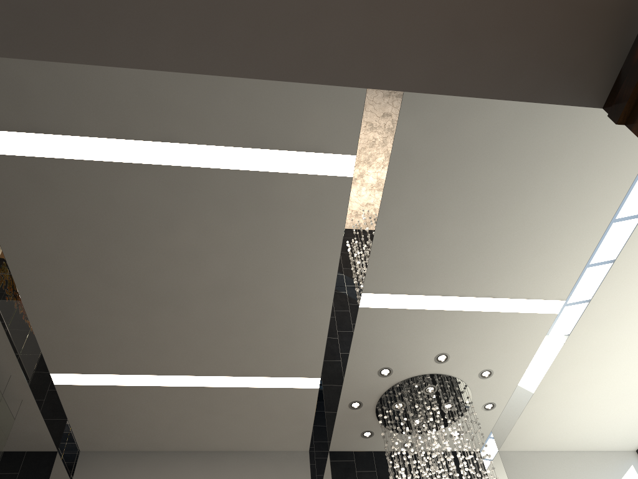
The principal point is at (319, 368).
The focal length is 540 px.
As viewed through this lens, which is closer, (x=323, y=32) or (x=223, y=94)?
(x=323, y=32)

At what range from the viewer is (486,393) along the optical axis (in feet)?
23.6

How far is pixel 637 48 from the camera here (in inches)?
46.9

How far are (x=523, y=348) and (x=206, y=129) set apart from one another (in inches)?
174

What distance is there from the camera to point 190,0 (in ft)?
3.57

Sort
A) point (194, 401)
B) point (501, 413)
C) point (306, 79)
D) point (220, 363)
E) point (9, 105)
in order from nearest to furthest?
point (306, 79) < point (9, 105) < point (220, 363) < point (194, 401) < point (501, 413)

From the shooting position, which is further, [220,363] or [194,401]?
[194,401]

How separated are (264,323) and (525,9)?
495 centimetres

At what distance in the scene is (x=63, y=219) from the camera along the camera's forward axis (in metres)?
4.87

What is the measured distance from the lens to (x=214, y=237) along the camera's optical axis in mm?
5116

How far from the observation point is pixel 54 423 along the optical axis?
700cm

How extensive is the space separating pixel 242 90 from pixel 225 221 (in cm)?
117

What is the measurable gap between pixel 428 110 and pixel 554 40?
350 centimetres

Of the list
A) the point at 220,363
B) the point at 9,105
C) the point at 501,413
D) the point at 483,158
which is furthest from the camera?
the point at 501,413

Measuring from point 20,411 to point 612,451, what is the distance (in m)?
8.62

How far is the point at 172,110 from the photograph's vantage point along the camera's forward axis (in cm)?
424

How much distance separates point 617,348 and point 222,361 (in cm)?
488

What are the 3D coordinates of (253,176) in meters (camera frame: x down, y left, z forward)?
(-1.68, 0.57, 4.70)

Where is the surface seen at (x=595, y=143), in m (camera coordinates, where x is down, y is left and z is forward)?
(-1.96, -2.41, 4.70)

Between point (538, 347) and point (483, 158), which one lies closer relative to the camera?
point (483, 158)

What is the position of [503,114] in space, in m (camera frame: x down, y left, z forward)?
(-2.10, -1.53, 4.45)

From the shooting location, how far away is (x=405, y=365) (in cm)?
665

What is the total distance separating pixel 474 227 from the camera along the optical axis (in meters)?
5.24
